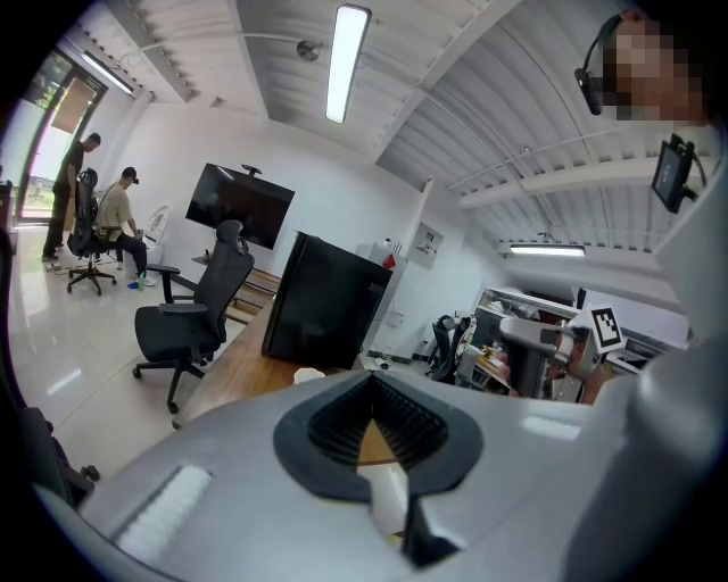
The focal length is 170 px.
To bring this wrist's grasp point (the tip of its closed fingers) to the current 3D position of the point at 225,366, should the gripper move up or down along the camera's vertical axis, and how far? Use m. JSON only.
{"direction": "down", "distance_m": 0.195}

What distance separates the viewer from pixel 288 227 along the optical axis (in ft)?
6.568

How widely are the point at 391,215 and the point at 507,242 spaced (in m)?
2.619

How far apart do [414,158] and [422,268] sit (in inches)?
62.19

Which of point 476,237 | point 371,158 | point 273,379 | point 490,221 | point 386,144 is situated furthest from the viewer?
point 476,237

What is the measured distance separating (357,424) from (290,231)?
2303 millimetres

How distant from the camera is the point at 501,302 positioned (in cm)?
279.4

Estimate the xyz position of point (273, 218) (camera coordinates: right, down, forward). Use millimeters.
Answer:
(-1012, -755, 1654)

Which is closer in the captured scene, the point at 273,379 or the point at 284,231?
the point at 273,379

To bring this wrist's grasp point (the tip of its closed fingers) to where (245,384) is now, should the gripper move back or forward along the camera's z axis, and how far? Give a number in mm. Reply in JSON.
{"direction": "forward", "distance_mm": 297}

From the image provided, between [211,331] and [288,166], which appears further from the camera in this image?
[288,166]

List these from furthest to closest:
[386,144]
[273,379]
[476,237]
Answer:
[476,237], [386,144], [273,379]

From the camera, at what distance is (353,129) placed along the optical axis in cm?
170.2

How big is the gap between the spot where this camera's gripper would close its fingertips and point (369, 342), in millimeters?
2109

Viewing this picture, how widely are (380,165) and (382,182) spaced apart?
0.917ft

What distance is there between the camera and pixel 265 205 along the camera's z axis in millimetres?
1598

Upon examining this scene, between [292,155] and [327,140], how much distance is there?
52.2cm

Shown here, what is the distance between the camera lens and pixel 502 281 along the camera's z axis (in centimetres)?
331.5

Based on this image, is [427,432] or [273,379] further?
[273,379]

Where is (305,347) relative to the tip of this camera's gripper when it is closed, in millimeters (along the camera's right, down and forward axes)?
(-241, 171, 502)

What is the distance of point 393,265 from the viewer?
6.300 feet

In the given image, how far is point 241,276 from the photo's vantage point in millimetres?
853

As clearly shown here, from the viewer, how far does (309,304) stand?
58.2cm

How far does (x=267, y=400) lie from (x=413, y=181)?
117.56 inches

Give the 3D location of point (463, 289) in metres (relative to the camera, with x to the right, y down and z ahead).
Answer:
(1.745, 0.018, 2.868)

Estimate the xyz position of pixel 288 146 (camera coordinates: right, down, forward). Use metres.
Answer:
(-1.045, -1.898, 1.777)

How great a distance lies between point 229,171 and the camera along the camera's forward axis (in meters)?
1.391
